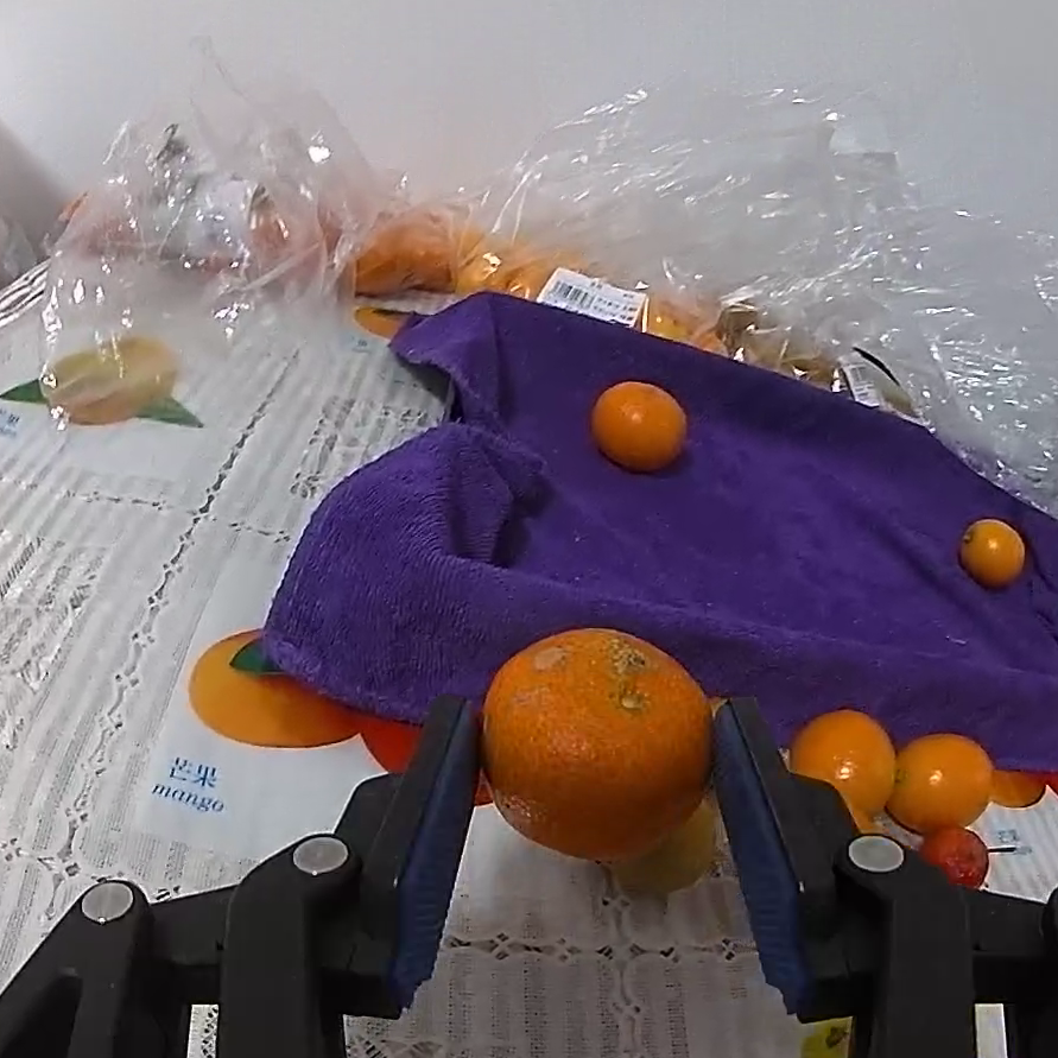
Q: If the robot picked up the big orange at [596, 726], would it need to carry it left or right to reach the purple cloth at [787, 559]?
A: Right
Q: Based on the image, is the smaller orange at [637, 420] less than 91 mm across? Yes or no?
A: Yes
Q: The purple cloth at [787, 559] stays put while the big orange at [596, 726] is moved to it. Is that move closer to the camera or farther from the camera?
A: Farther
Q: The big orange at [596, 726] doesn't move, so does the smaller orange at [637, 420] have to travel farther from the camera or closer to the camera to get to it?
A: Closer
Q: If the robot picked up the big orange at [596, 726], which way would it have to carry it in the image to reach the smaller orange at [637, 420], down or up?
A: Up
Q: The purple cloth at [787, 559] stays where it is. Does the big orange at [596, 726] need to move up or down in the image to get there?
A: Up
